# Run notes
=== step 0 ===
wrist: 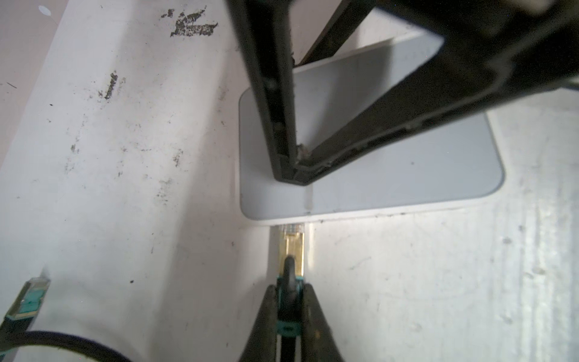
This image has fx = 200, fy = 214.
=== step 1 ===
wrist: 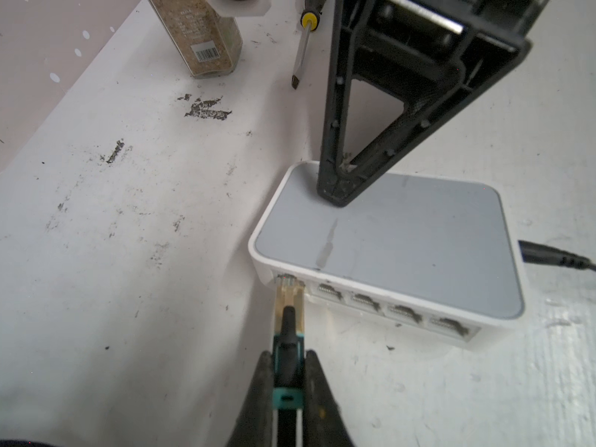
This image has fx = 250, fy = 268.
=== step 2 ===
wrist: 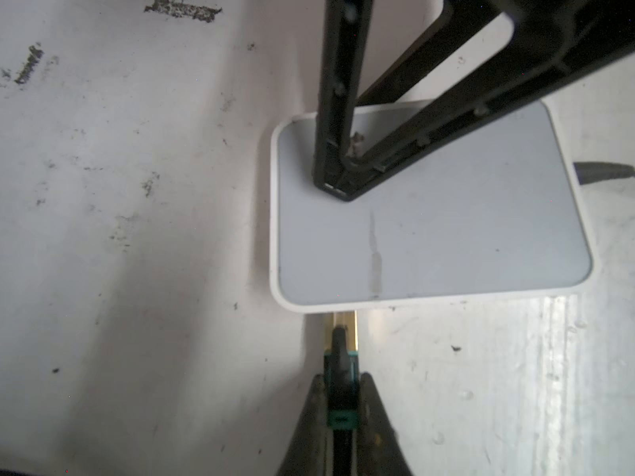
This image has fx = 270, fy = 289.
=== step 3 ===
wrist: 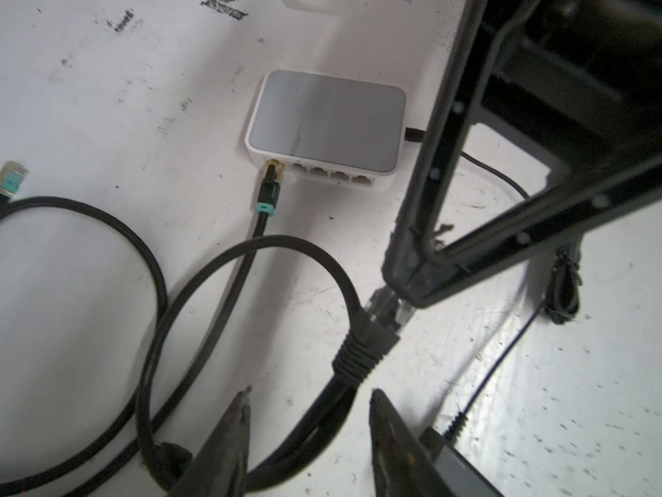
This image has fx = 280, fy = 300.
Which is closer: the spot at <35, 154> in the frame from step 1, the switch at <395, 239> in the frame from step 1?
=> The switch at <395, 239> in the frame from step 1
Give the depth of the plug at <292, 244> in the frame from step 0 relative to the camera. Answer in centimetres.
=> About 9.1 centimeters
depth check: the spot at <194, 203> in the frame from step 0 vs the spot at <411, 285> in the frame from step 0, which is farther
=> The spot at <194, 203> in the frame from step 0
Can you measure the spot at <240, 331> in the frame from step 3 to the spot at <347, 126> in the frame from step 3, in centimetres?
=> About 14.2 centimeters
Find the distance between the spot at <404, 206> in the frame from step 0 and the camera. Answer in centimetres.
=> About 8.8 centimeters
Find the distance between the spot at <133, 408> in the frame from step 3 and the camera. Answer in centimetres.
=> About 15.4 centimeters
